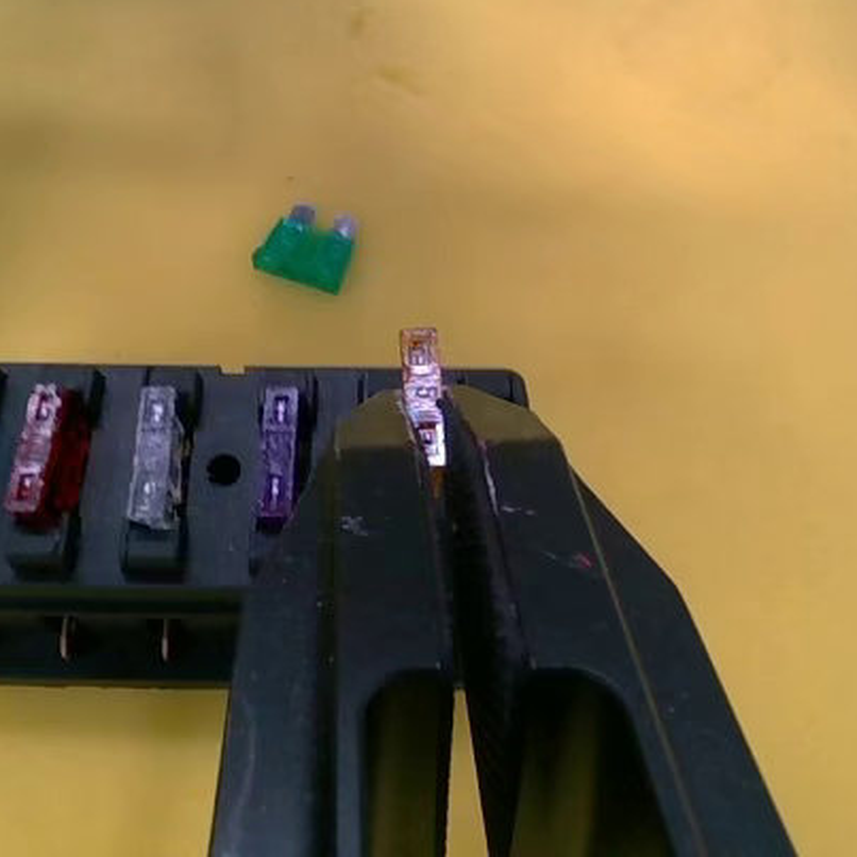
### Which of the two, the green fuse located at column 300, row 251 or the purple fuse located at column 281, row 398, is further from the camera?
The green fuse.

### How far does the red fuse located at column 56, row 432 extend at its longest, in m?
0.020 m.

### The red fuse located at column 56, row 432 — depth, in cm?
11.7 cm.

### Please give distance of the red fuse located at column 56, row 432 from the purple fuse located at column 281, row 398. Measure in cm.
3.2 cm.

